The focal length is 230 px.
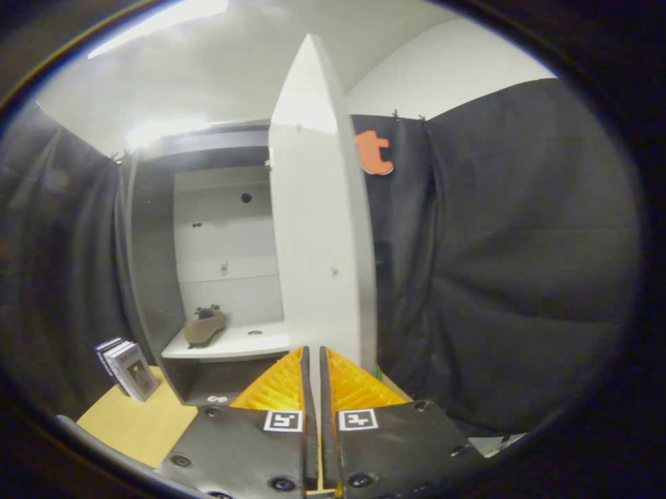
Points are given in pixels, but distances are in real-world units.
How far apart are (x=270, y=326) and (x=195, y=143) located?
61.4 centimetres

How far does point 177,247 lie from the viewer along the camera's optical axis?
64.4cm

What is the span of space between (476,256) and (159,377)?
4.673 ft

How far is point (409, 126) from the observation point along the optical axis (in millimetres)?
960

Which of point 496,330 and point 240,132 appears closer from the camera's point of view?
point 240,132

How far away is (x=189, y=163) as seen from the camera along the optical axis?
535mm

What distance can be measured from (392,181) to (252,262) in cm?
70.7

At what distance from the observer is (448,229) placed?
3.040ft

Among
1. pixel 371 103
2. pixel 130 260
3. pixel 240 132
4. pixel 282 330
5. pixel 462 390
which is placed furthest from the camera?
pixel 371 103

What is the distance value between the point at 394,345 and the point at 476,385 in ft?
1.665

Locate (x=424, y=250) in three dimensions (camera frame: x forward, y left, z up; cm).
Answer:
(98.9, -42.0, -0.2)

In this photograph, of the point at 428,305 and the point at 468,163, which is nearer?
the point at 468,163

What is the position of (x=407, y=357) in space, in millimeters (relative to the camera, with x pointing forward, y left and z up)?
(1047, -414, -659)

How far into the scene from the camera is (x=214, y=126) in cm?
43.4

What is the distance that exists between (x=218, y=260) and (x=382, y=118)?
3.523 ft

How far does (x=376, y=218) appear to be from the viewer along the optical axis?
0.965 m

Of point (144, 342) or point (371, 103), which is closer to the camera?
point (144, 342)

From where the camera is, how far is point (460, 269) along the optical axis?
866mm

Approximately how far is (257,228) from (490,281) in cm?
90.4

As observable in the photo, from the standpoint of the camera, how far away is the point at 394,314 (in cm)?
99.9

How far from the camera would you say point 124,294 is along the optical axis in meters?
0.735

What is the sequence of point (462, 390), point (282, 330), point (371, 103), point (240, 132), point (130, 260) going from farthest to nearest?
point (371, 103), point (462, 390), point (282, 330), point (240, 132), point (130, 260)

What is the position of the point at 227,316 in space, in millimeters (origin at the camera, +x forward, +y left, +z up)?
(691, 359, -263)
